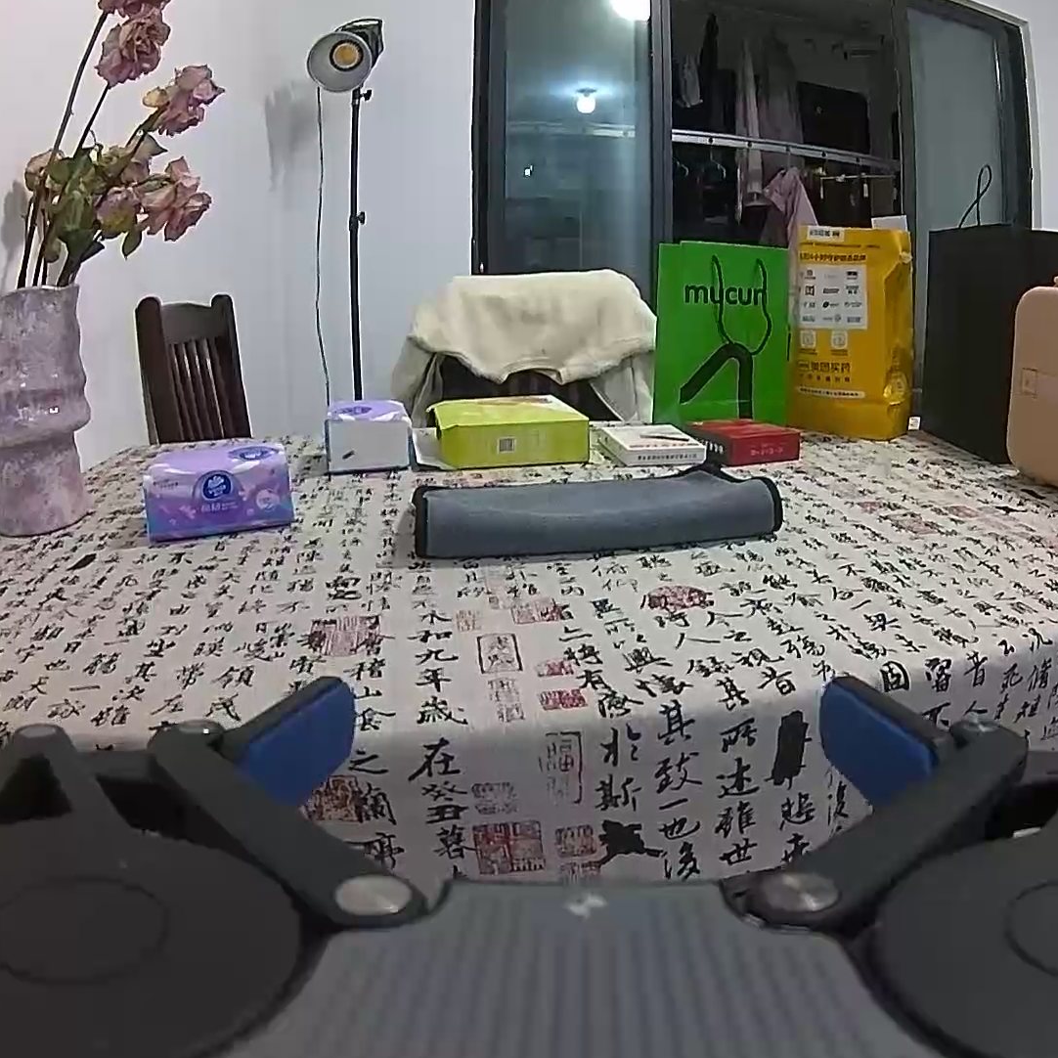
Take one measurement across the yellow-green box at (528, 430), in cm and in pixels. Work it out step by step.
True size ≈ 17.0 cm
Opposite edges: (438, 435), (589, 427)
Size in the image = √((589 - 438)² + (435 - 427)²) = 151 px
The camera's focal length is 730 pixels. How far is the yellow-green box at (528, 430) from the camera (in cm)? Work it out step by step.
Distance = focal length × true size / size in the image = 730 × 17.0 / 151 = 82.2 cm
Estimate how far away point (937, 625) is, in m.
0.419
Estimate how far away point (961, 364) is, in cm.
94.6
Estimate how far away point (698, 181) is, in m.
3.281
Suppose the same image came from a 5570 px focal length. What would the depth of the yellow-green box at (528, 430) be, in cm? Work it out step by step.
Distance = focal length × true size / size in the image = 5570 × 17.0 / 151 = 627.1 cm
